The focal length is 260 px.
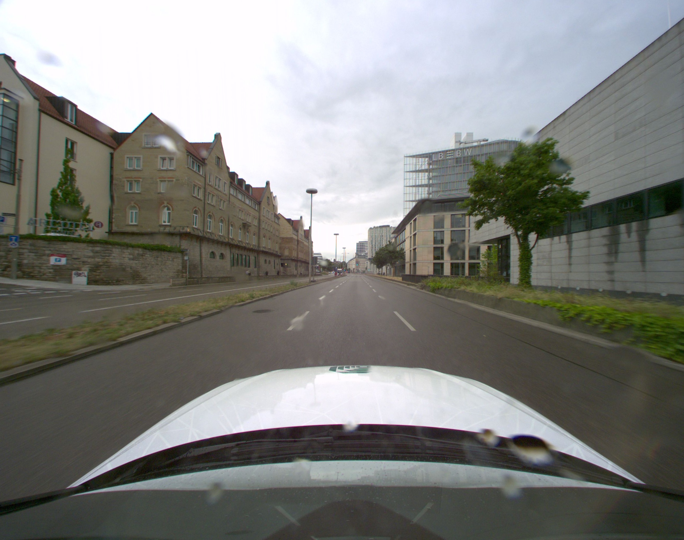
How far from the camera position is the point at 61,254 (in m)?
20.0

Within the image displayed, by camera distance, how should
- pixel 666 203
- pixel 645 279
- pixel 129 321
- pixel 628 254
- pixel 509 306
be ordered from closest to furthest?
pixel 129 321 < pixel 509 306 < pixel 645 279 < pixel 628 254 < pixel 666 203

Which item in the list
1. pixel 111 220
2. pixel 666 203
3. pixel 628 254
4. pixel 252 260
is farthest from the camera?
pixel 252 260

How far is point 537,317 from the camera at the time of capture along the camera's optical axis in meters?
7.16

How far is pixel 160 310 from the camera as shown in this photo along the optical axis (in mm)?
8600

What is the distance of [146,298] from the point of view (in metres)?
14.5

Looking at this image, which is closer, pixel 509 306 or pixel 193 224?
pixel 509 306

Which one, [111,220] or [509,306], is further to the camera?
[111,220]

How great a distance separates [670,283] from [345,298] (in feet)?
49.1

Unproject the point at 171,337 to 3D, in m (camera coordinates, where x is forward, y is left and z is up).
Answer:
(5.94, 4.08, -1.59)

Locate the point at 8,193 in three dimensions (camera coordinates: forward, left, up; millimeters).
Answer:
(23888, 31536, 6942)

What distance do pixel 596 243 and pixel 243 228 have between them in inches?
1873

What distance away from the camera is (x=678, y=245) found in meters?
11.3

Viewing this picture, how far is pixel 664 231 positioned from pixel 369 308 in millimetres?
14250

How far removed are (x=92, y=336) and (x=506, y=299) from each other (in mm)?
11325

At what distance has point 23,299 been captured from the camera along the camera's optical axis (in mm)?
12916

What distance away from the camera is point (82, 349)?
186 inches

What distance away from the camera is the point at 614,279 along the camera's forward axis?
14070mm

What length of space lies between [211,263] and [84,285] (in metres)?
16.7

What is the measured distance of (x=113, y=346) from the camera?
514 cm

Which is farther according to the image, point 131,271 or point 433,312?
point 131,271

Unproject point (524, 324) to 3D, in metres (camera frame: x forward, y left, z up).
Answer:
(6.93, -4.81, -1.49)

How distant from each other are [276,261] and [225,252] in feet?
86.7
